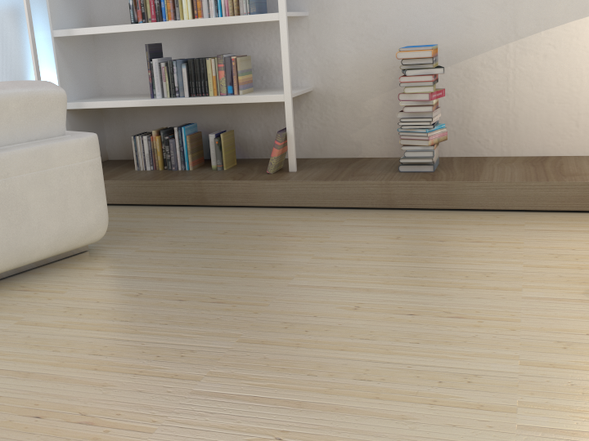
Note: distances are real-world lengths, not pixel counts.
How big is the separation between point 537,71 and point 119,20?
2757 mm

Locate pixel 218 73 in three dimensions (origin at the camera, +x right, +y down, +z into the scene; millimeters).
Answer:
(-469, -898, 4424)

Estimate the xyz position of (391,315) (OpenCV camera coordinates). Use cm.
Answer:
(34, 34, 256)

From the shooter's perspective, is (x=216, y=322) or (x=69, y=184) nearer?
(x=216, y=322)

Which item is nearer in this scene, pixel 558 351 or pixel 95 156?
pixel 558 351

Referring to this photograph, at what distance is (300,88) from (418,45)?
768 mm

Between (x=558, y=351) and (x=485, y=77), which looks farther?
(x=485, y=77)

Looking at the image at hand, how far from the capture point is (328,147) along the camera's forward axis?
474 centimetres

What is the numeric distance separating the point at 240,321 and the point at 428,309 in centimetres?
67

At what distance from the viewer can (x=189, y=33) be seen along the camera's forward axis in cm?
483

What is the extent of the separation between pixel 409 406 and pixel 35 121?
2.20 m

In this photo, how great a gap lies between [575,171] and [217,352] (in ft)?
7.93

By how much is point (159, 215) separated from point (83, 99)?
4.11ft

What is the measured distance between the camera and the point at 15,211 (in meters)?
3.12

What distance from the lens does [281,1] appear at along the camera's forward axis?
4.12 m

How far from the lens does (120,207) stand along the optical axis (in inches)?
176

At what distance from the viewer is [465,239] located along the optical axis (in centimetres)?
338

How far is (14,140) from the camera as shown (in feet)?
10.6

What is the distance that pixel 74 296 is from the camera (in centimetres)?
296

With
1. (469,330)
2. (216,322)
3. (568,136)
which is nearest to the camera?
(469,330)

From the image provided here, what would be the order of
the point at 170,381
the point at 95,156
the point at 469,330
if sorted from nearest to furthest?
the point at 170,381 → the point at 469,330 → the point at 95,156

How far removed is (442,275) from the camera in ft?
9.60

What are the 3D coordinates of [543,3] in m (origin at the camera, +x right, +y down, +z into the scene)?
(1.41, -1.23, 4.14)
